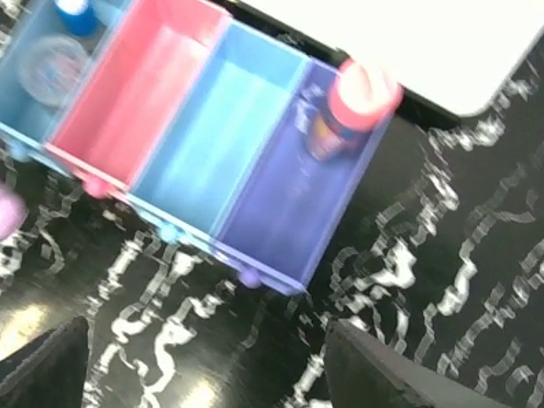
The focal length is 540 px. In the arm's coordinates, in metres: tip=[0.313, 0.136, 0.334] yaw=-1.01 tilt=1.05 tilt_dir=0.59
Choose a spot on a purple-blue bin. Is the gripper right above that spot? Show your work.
Purple-blue bin: pixel (290, 206)
Going straight down, the gripper lands at: (224, 349)
Offset right in the picture ≈ 0.060 m
Offset up in the picture ≈ 0.123 m
Picture right, in the arm's axes = (cos(yaw), sin(yaw)) = (cos(-1.01), sin(-1.01)) = (0.532, -0.847)
Picture up, in the arm's axes = (-sin(yaw), cos(yaw)) = (0.847, 0.532)
Move = offset right × picture right + offset up × picture up = 0.060 × (0.532, -0.847) + 0.123 × (0.847, 0.532) = (0.136, 0.015) m
Target = tip + move = (0.313, 0.136) + (0.136, 0.015) = (0.449, 0.151) m
Length of the move = √(0.136² + 0.015²) = 0.137 m
Lined up (within 0.02 m)? 0.137 ≥ 0.02, so no
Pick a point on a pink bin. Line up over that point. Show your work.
Pink bin: pixel (153, 62)
Going straight down, the gripper lands at: (224, 349)
Offset right in the picture ≈ -0.063 m
Offset up in the picture ≈ 0.263 m
Picture right, in the arm's axes = (cos(yaw), sin(yaw)) = (cos(-1.01), sin(-1.01)) = (0.532, -0.847)
Picture up, in the arm's axes = (-sin(yaw), cos(yaw)) = (0.847, 0.532)
Move = offset right × picture right + offset up × picture up = -0.063 × (0.532, -0.847) + 0.263 × (0.847, 0.532) = (0.189, 0.193) m
Target = tip + move = (0.313, 0.136) + (0.189, 0.193) = (0.502, 0.329) m
Length of the move = √(0.189² + 0.193²) = 0.270 m
Lined up to begin with (within 0.02 m)? 0.270 ≥ 0.02, so no
